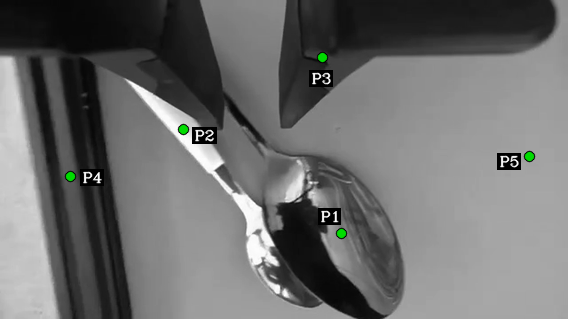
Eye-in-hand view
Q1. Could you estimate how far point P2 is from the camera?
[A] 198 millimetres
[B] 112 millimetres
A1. B

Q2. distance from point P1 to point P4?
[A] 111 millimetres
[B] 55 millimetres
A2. A

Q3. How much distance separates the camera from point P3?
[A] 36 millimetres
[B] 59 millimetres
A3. B

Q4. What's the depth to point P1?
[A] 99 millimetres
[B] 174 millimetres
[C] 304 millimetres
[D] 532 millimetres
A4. A

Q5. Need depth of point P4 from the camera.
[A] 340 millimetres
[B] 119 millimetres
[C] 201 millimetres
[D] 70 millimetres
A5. B

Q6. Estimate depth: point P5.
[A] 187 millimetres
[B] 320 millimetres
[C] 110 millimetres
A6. C

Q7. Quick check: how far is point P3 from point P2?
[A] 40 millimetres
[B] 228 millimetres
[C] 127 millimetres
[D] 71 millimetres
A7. D

